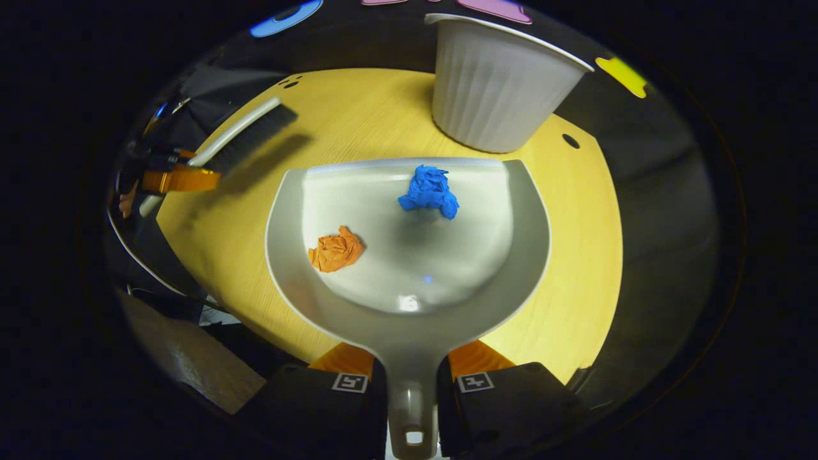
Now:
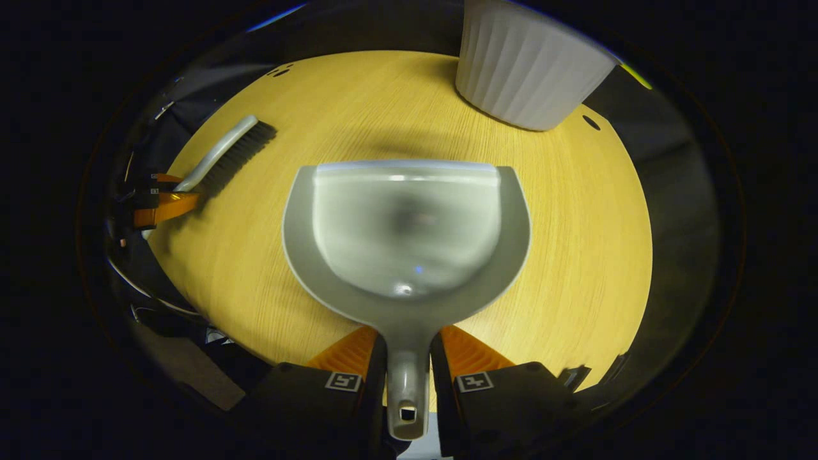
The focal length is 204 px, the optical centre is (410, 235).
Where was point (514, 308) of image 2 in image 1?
hidden
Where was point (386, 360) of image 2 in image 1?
on the gripper
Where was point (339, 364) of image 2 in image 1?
on the gripper
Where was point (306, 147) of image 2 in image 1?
hidden
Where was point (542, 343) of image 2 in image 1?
hidden
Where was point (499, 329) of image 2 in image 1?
hidden
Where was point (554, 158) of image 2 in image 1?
hidden
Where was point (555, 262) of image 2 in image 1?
hidden
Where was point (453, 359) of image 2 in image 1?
on the gripper
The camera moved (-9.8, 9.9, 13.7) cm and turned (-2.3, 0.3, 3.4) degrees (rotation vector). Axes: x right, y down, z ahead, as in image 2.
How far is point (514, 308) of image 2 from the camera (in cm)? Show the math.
Same point in image 1: hidden, so can't triangulate
Depth by eye ≈ 16.0 cm
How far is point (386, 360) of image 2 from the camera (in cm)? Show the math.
Same point in image 1: it moves with the camera, so can't triangulate
Depth by eye ≈ 9.4 cm
